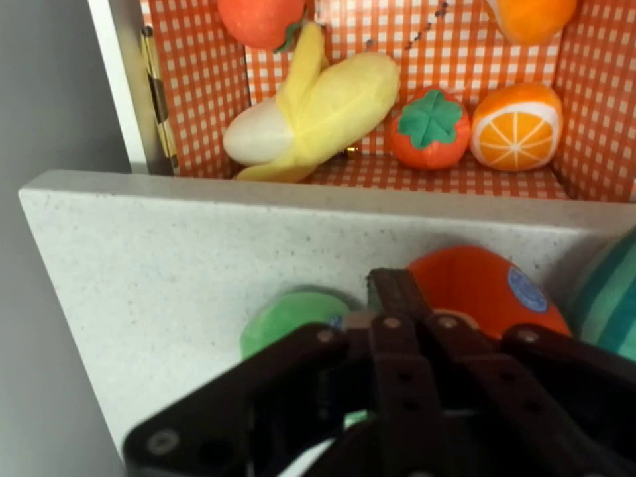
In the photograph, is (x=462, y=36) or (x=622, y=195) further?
(x=462, y=36)

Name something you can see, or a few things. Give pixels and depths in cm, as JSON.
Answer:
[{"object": "banana toy", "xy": [331, 106], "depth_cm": 31.1}, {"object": "tomato-like toy", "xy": [430, 132], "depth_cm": 31.4}, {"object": "red-checked basket", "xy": [191, 86], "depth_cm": 30.5}, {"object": "red toy", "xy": [470, 285], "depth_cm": 18.0}, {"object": "orange-slice toy", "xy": [517, 126], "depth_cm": 30.5}]

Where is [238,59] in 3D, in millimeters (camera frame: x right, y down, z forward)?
(-57, -127, 343)

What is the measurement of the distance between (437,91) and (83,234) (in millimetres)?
240

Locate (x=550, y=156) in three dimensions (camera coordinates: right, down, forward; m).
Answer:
(0.149, -0.053, 0.318)

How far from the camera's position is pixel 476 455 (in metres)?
0.086

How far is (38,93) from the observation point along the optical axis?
1.235 feet

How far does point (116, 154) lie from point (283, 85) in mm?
229

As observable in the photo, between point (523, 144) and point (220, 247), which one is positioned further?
point (523, 144)

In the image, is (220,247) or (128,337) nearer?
(220,247)

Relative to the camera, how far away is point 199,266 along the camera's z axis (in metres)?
0.274

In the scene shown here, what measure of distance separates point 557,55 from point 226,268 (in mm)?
249

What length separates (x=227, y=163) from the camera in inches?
13.98

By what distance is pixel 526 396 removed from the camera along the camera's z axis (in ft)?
0.306

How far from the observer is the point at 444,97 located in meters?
0.321

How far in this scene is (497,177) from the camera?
1.099 feet

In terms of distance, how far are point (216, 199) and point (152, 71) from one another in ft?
0.314

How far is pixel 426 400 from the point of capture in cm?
9.1
